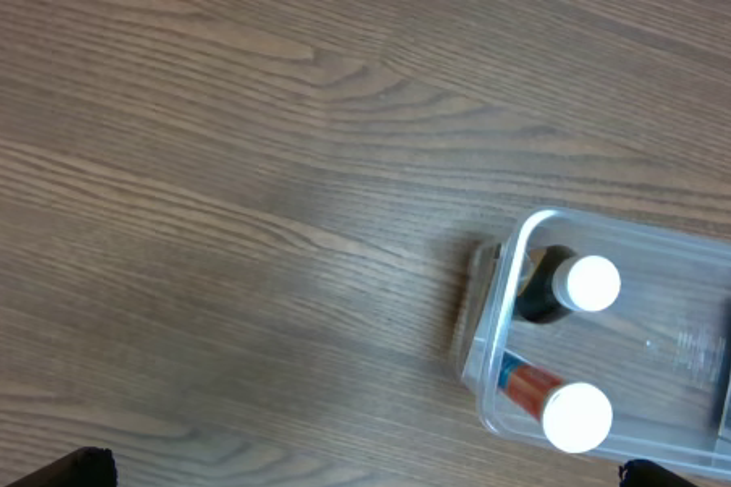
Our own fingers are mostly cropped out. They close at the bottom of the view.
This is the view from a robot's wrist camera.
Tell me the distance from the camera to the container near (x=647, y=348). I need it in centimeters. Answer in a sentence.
Looking through the camera, the container near (x=647, y=348) is about 39.8 centimetres away.
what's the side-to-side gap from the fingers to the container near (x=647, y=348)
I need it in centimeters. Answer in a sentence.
The sideways correction needed to align the end effector with the container near (x=647, y=348) is 21.6 centimetres right.
